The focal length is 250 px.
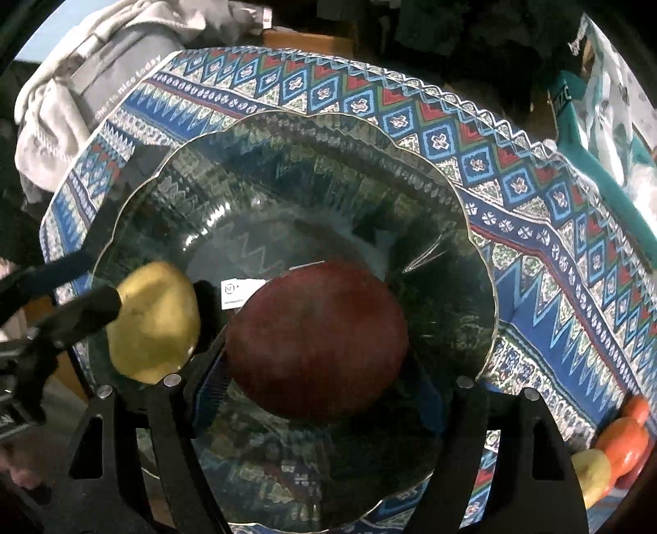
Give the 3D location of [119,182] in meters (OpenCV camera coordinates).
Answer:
(-0.234, -0.098, 0.219)

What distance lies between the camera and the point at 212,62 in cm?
23.0

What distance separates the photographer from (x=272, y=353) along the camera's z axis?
0.247 ft

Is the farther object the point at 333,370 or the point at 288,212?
the point at 288,212

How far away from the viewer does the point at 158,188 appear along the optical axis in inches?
6.50

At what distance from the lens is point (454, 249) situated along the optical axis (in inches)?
4.07

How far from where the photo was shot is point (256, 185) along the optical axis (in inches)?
7.35

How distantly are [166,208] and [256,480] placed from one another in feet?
0.72

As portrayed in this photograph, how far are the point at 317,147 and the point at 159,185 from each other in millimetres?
128

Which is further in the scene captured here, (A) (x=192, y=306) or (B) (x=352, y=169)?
(B) (x=352, y=169)

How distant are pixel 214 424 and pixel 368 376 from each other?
0.13m

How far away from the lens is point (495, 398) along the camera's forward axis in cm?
6.2

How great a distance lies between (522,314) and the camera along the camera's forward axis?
10.4cm

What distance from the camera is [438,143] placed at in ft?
0.53

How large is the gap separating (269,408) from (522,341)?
0.435ft

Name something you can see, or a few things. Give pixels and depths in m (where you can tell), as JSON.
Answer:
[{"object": "glass bowl", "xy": [463, 229]}, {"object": "red apple", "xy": [318, 341], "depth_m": 0.074}]

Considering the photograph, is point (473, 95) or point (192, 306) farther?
point (473, 95)

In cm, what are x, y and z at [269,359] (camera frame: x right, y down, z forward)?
(-1.5, 2.9, 7.5)
